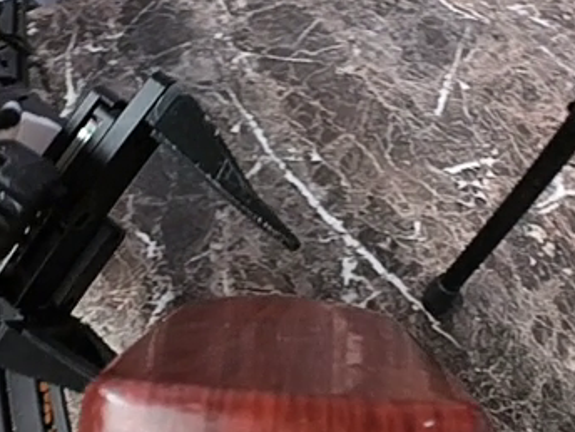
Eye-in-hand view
Distance of the point at [373, 390] from the lens?
=> 2.8 inches.
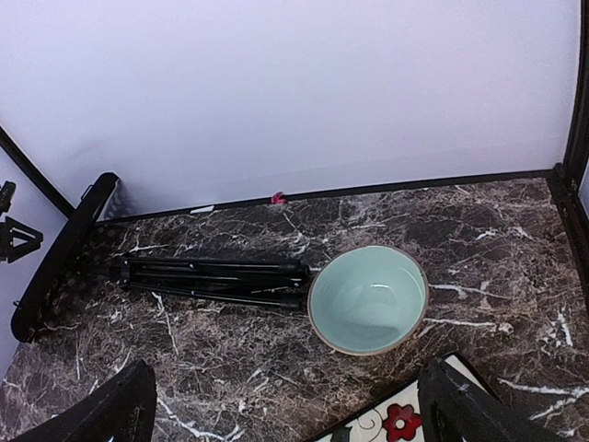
Distance of the point at [127, 355] from the lens?
=> 17.1 inches.
